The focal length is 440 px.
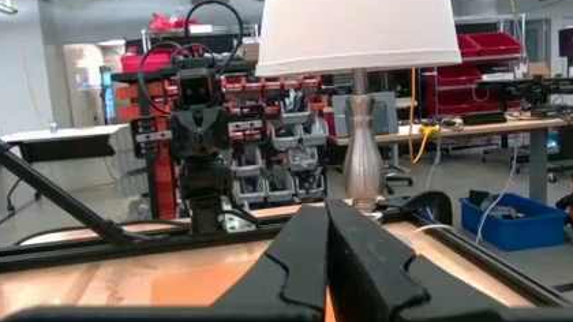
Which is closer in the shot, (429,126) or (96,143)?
(429,126)

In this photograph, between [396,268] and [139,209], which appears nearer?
[396,268]

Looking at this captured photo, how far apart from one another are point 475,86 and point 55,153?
3.413 m

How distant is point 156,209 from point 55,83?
10.378ft

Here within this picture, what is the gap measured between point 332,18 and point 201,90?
0.706 feet

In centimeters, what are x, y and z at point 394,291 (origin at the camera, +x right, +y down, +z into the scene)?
(1.6, 1.9, 6.4)

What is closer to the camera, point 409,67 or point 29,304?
point 409,67

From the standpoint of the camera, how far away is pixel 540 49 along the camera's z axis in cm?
516.2

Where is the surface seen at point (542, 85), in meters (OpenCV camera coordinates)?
(1.851, -0.550, 3.182)

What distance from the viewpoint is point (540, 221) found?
8.278ft

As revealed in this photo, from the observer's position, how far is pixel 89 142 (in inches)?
133.27

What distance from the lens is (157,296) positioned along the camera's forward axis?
589 mm

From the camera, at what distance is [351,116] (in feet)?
1.951

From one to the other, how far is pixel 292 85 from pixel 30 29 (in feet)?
12.824

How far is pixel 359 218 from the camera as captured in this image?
94mm

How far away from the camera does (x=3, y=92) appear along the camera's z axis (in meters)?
4.751

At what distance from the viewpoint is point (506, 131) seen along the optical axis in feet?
7.544

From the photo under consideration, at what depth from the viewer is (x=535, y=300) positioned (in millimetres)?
491

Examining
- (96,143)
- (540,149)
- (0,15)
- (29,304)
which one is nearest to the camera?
(29,304)

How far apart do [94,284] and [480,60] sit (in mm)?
3717

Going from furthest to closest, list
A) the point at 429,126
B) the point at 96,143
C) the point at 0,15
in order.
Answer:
the point at 0,15, the point at 96,143, the point at 429,126

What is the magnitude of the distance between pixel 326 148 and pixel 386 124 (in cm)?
34.3

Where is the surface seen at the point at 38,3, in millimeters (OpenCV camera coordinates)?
(-2727, -1735, 4747)
